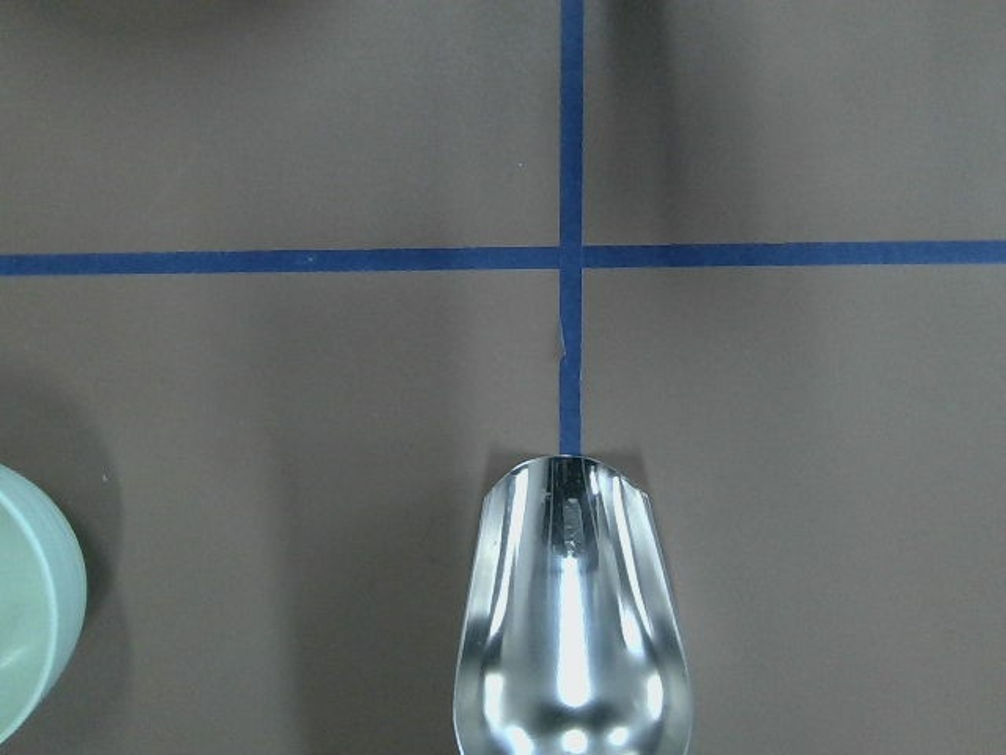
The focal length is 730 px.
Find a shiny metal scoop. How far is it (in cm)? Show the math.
Position in the image: (574, 631)
Edge pixels: (466, 605), (671, 605)
Span in pixels = 671 - 466 = 205 px
Physical span: about 9.0 cm
Distance = focal length * physical span / span in pixels = 730 * 9.0 / 205 = 32.0 cm
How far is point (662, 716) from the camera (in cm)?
31.2
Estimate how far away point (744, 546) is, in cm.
33.1
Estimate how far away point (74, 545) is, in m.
0.33
